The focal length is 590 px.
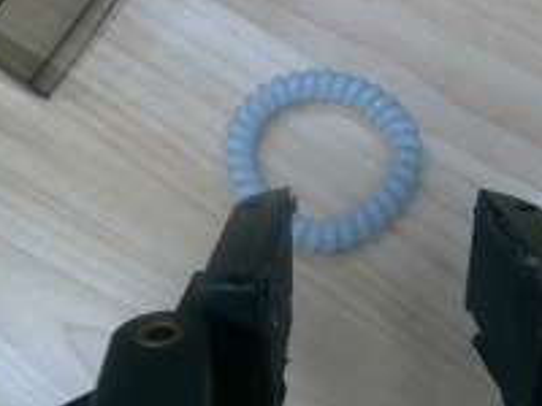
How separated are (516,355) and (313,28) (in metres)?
0.12

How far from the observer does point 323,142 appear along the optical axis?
16.8 centimetres

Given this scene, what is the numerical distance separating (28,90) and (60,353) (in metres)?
0.08

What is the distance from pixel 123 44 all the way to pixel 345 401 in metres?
0.12

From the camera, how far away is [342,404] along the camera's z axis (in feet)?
0.48

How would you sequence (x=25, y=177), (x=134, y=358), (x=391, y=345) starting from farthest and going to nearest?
(x=25, y=177) > (x=391, y=345) > (x=134, y=358)

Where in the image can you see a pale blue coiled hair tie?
(326,161)

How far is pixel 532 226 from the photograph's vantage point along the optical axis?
85mm

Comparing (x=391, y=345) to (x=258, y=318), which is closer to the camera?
(x=258, y=318)

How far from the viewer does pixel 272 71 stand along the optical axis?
6.91 inches

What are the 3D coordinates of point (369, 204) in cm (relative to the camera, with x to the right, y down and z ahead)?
(2.6, 0.0, 15.3)

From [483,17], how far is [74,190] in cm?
13.0

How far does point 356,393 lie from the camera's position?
148 mm

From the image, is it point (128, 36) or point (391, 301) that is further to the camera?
point (128, 36)

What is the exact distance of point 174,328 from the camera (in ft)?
0.24

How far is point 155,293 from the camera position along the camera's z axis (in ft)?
0.53

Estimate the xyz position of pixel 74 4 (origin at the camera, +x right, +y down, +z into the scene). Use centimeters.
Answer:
(-6.0, -6.2, 18.9)

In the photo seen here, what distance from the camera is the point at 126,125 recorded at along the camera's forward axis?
176mm
